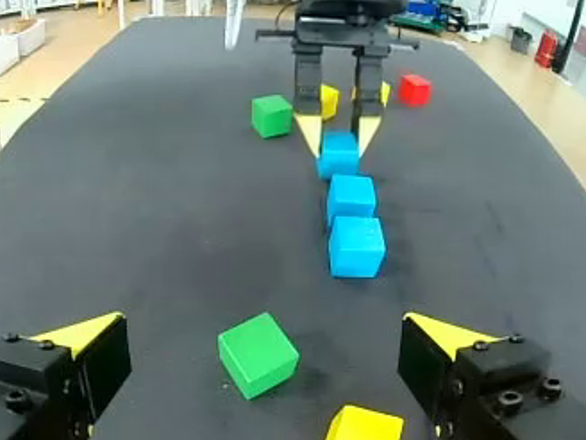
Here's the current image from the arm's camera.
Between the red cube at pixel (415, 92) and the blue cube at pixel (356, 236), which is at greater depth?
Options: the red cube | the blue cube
the red cube
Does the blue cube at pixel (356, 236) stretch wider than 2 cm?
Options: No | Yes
Yes
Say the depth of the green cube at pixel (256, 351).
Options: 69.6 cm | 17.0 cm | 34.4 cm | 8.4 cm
17.0 cm
